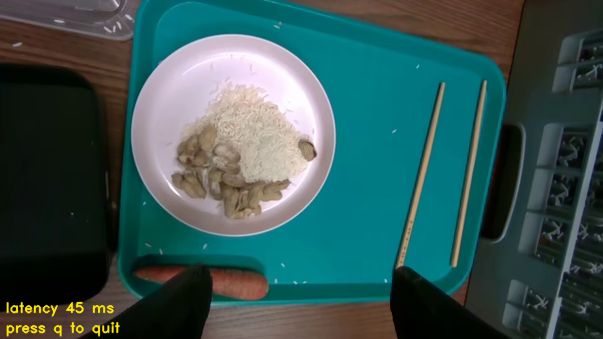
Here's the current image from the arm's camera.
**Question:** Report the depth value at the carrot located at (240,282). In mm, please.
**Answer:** 303mm

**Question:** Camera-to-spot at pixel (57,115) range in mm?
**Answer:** 256mm

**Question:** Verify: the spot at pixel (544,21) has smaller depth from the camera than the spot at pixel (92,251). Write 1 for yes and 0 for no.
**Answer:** 0

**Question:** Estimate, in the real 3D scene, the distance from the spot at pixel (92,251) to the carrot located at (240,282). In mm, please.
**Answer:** 138mm

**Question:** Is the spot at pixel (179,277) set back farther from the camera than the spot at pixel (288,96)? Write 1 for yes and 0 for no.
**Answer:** 0

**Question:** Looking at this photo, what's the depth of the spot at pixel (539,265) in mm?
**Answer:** 343mm

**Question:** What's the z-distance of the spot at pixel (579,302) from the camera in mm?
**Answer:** 315mm

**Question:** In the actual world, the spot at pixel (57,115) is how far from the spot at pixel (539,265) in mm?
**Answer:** 508mm

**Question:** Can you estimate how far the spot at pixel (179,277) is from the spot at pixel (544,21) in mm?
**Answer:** 472mm

